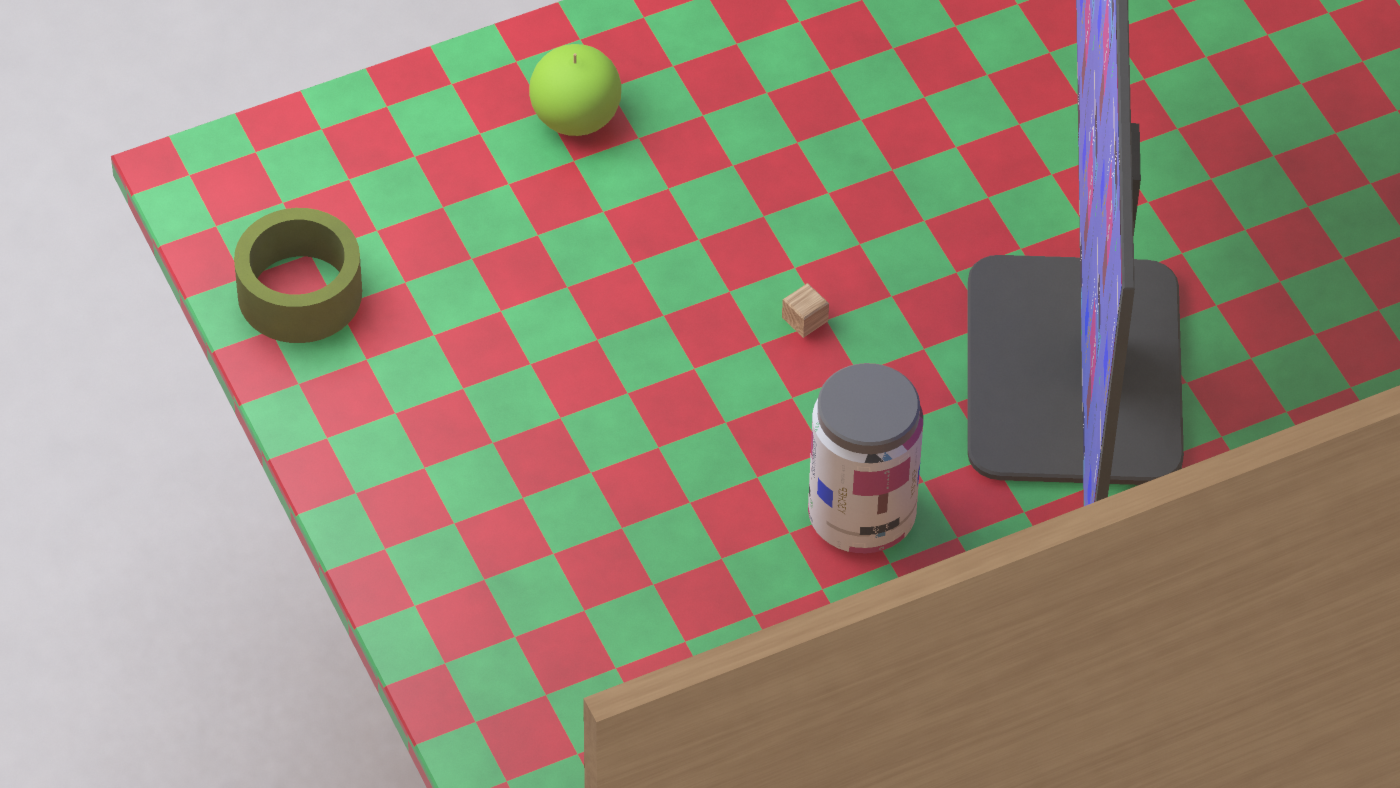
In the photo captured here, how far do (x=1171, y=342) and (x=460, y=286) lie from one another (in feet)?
1.879

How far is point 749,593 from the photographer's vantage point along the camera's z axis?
403.1 centimetres

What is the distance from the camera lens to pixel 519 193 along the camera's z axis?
4.263 meters

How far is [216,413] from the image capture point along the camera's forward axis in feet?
15.985

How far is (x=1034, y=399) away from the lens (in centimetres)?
413.2

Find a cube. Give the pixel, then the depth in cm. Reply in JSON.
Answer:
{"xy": [805, 310], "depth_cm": 416.1}

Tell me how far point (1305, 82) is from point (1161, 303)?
27.5cm

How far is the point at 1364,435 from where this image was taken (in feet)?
11.362

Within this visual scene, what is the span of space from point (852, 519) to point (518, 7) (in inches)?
50.81

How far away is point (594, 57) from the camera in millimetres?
4263

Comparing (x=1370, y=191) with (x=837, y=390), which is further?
(x=1370, y=191)

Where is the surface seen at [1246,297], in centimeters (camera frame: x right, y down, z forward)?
(44.1, -7.8, 420.8)

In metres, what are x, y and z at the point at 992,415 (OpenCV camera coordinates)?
(0.231, 0.017, 4.122)

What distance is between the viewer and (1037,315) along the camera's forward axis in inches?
164.65

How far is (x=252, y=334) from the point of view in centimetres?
417.4

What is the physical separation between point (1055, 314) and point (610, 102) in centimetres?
40.6

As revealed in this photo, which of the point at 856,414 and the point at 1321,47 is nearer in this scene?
the point at 856,414

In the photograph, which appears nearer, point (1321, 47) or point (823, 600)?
point (823, 600)
